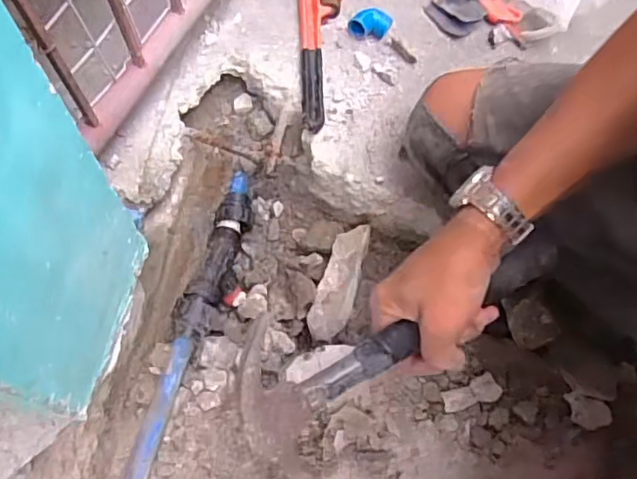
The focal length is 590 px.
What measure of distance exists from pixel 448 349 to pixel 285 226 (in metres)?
0.330

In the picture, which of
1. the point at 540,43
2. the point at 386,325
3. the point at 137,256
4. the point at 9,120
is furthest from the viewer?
the point at 540,43

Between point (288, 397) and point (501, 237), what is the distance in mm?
188

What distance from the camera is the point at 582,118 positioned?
405 mm

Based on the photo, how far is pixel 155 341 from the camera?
0.637 m

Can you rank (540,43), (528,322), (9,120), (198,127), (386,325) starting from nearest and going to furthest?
(9,120)
(386,325)
(528,322)
(198,127)
(540,43)

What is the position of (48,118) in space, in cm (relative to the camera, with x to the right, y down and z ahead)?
(-16.2, -7.2, 35.1)

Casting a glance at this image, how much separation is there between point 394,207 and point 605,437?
0.313 m

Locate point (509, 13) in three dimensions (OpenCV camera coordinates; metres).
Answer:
(0.243, -0.288, 0.755)

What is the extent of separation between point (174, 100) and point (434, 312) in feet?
1.236

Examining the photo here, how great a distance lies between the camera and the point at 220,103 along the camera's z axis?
0.707 metres

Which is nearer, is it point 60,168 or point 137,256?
point 60,168

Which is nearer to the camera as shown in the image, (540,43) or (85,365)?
(85,365)

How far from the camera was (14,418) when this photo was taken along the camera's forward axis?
0.446 m

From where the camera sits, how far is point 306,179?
0.687m

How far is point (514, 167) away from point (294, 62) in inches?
13.39

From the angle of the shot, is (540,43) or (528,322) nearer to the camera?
(528,322)

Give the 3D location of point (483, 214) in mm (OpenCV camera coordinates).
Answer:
(118, -18, 425)

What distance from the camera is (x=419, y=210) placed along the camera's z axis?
2.139 feet

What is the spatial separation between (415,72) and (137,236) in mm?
392

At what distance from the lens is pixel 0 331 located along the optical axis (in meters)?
0.347

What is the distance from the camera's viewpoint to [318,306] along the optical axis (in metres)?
0.646

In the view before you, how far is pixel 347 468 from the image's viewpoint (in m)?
0.562
